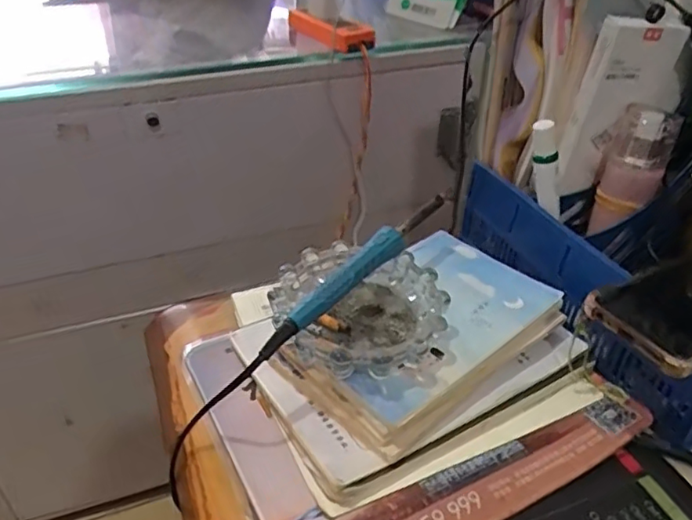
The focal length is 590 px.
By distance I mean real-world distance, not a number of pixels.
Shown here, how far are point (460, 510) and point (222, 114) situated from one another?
68.6cm

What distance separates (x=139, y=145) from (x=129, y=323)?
12.41 inches

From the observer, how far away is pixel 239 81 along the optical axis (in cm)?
85.4

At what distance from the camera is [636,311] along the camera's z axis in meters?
0.68

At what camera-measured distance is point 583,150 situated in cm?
52.3

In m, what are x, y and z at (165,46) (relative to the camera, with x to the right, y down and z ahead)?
(-0.507, -0.600, 1.665)

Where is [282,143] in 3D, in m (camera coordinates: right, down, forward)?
(-0.107, -0.195, 0.994)

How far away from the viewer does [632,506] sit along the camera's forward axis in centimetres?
40.1

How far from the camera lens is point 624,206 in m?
0.52

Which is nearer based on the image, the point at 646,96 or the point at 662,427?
the point at 662,427

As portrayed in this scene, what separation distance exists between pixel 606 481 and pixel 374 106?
0.67 meters

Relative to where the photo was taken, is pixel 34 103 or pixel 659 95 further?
pixel 34 103

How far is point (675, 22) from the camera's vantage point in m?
0.49

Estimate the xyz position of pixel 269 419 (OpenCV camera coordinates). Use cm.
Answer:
(-5.9, 12.3, 45.3)

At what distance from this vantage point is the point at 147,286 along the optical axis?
983 mm

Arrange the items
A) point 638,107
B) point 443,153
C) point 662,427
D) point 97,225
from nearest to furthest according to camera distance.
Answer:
point 662,427 → point 638,107 → point 97,225 → point 443,153

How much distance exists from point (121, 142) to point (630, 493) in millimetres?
756

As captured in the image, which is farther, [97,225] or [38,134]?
[97,225]

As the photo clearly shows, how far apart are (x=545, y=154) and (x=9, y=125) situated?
2.092 feet

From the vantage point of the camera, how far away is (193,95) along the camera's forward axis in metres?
0.84

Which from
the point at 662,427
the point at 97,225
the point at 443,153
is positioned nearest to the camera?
the point at 662,427

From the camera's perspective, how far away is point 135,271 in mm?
962

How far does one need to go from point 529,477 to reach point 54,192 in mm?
741
